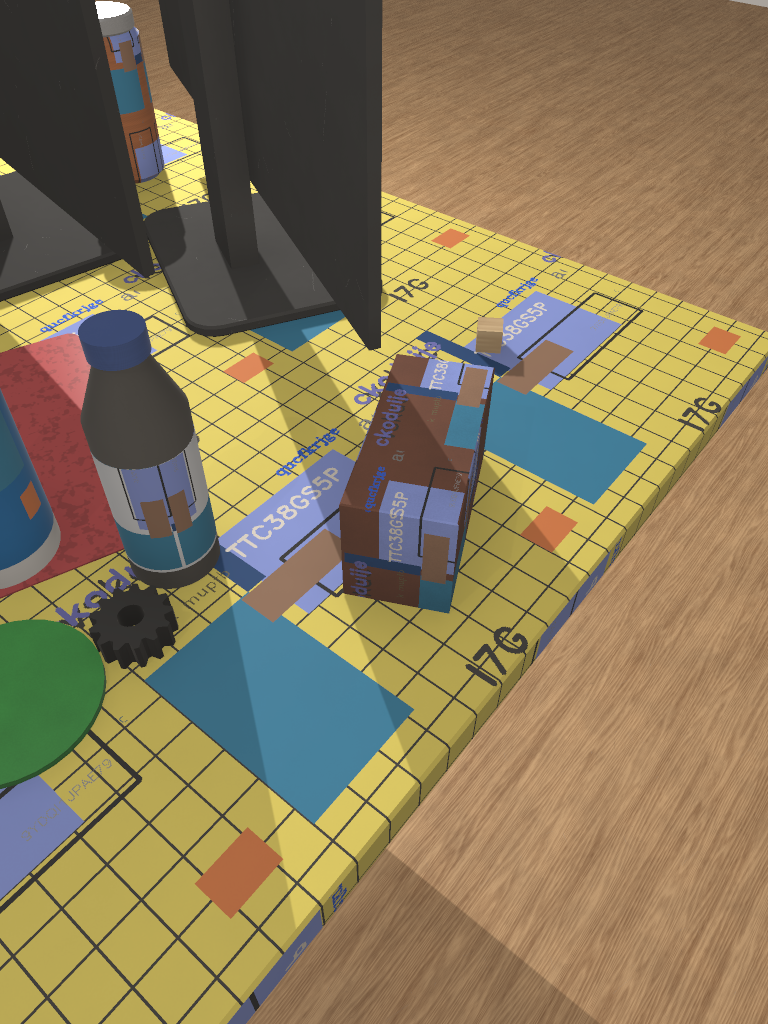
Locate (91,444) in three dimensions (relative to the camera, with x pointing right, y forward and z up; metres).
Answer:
(-0.142, 0.387, 0.033)

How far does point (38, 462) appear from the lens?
529 millimetres

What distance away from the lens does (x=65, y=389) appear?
58.4cm

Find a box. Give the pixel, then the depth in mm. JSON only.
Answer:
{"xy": [416, 483], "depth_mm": 413}

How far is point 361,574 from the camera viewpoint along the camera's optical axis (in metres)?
0.439

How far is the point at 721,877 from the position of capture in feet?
3.332

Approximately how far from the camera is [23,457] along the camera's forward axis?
1.414 ft

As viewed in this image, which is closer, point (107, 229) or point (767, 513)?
point (107, 229)

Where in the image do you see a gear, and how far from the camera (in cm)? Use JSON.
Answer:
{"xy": [127, 615], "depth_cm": 43.2}

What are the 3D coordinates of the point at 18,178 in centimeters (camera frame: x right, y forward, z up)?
(-37.2, 81.0, 33.9)

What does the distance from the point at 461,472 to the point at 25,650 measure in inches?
9.85

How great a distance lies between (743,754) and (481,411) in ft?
2.990

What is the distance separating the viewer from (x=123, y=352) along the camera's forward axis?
35.5cm

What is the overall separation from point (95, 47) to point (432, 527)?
0.311m

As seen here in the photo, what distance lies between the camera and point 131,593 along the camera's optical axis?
0.433m

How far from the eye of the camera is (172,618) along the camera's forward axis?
43.0 cm

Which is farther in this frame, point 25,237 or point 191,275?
point 25,237

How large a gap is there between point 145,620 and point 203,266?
1.257 feet
